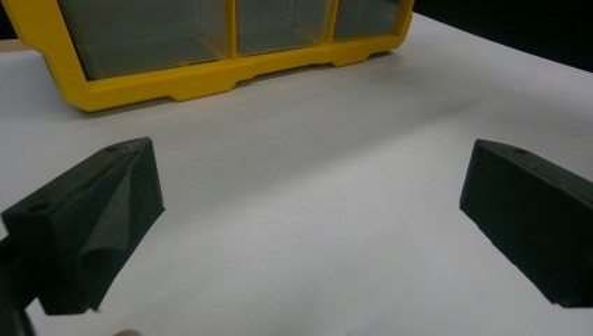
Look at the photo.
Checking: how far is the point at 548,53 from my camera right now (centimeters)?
58.1 cm
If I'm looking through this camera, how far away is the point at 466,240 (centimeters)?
18.5 cm
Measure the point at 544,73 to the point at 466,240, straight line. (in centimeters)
41.3 cm
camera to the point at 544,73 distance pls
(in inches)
17.5 in
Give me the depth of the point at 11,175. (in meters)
0.182 m
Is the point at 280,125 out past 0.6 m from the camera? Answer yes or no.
no
